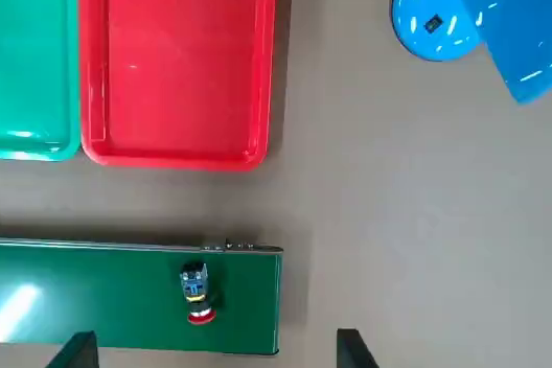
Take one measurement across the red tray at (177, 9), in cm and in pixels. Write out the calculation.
True size ≈ 26.0 cm
Edge pixels: (81, 53), (271, 53)
Apparent size = 271 − 81 = 190 px
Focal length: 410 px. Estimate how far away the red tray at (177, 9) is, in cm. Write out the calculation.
Distance = focal length × true size ÷ apparent size = 410 × 26.0 ÷ 190 = 56.1 cm
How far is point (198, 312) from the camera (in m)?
0.541
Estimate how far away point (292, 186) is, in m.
0.608
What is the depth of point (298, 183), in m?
0.607
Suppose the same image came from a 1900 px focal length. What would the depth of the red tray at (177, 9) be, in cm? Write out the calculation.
Distance = focal length × true size ÷ apparent size = 1900 × 26.0 ÷ 190 = 260.0 cm
